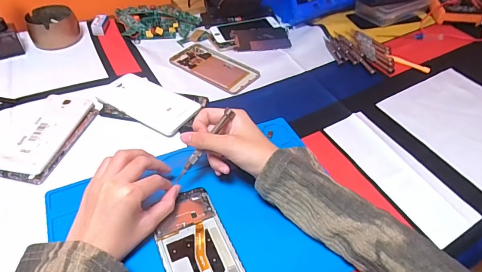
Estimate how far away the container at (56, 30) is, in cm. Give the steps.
Opposite edges: (26, 27), (80, 27)
True span ≈ 10.1 cm
Apparent span = 80 − 26 = 54 px
Focal length ≈ 350 px
Distance from the camera = focal length × true span ÷ apparent span = 350 × 10.1 ÷ 54 = 65.5 cm
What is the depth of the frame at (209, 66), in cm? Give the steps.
Opposite edges: (179, 52), (249, 85)
True span ≈ 13.5 cm
Apparent span = √((249 − 179)² + (85 − 52)²) = 77 px
Distance from the camera = focal length × true span ÷ apparent span = 350 × 13.5 ÷ 77 = 61.4 cm
